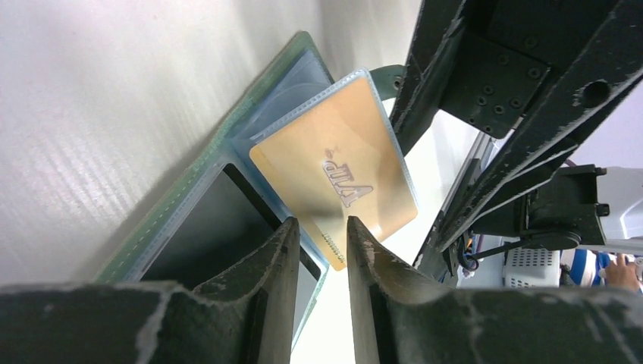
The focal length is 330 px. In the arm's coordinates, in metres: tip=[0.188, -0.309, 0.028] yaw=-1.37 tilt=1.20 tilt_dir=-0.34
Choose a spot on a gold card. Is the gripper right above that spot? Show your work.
Gold card: pixel (329, 162)
Where the gripper would land: (322, 223)
Error right in the picture ~ -0.009 m (as if seen from straight overhead; perspective puts the point's pixel right of the landing spot)
Error up in the picture ~ 0.026 m
Picture right, in the arm's axes = (cos(yaw), sin(yaw)) = (cos(-1.37), sin(-1.37)) = (0.199, -0.980)
Picture up, in the arm's axes = (-sin(yaw), cos(yaw)) = (0.980, 0.199)
Move = error right * picture right + error up * picture up = -0.009 * (0.199, -0.980) + 0.026 * (0.980, 0.199) = (0.024, 0.014) m
Target = tip + move = (0.188, -0.309) + (0.024, 0.014) = (0.212, -0.295) m
Length of the move = sqrt(0.024**2 + 0.014**2) = 0.028 m
Lined up (within 0.02 m)? 0.028 >= 0.02, so no
